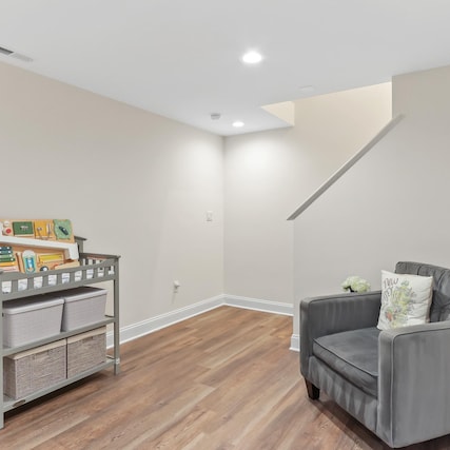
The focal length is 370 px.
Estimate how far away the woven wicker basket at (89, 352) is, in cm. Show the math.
Edge pixels: (105, 327), (68, 378)
Real span ~ 44.6 cm
Span in the image = sqrt((105 - 68)**2 + (378 - 327)**2) = 63 px
Depth = focal length * real span / span in the image = 370 * 44.6 / 63 = 261.9 cm
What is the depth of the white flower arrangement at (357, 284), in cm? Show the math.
Edge pixels: (341, 285), (370, 285)
Real span ~ 22.0 cm
Span in the image = 370 - 341 = 29 px
Depth = focal length * real span / span in the image = 370 * 22.0 / 29 = 280.7 cm
